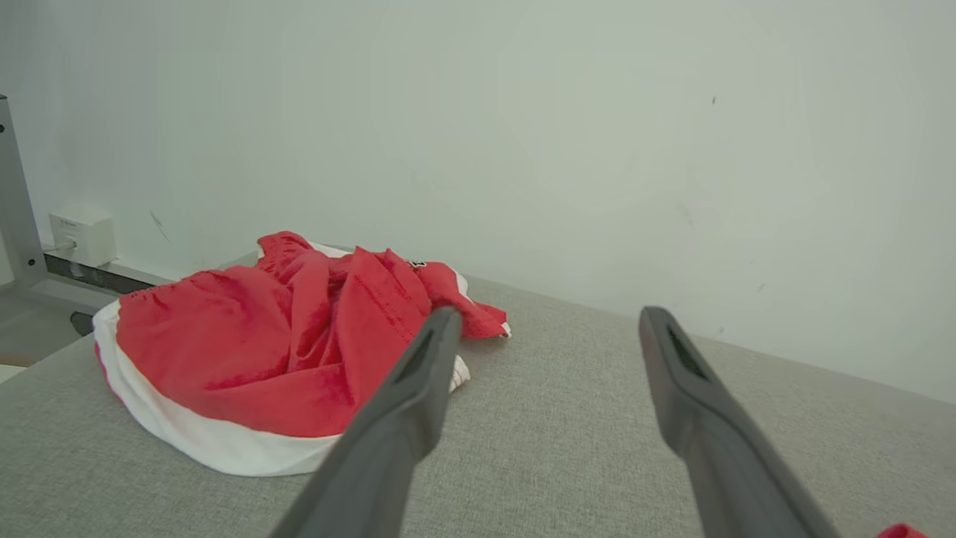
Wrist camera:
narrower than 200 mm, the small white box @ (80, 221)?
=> Yes.
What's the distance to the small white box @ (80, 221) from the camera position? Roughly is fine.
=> About 750 mm.
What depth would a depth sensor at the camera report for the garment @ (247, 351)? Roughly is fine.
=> Its depth is about 247 mm.
